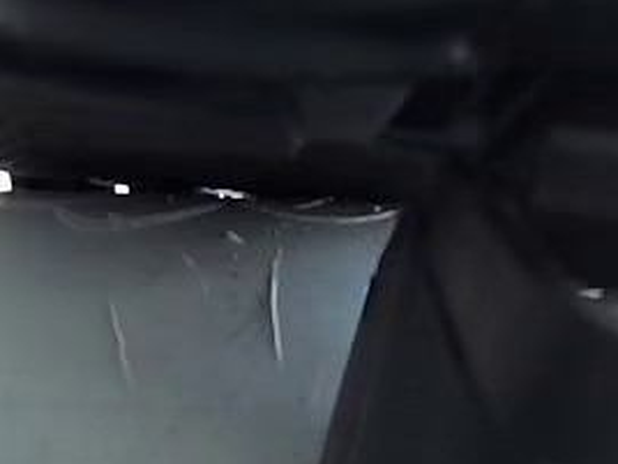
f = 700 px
(1) Depth ordering question: the spot at column 529, row 144 in front of the spot at column 176, row 315 relative to the camera? Reply YES or NO.
Solution: YES
(2) In this picture, how far from the camera is the spot at column 116, row 271, in metres?
Solution: 0.078 meters or so.
(3) Give me the depth of the spot at column 453, row 324. Report lengths in metres.
Solution: The depth is 0.059 meters.
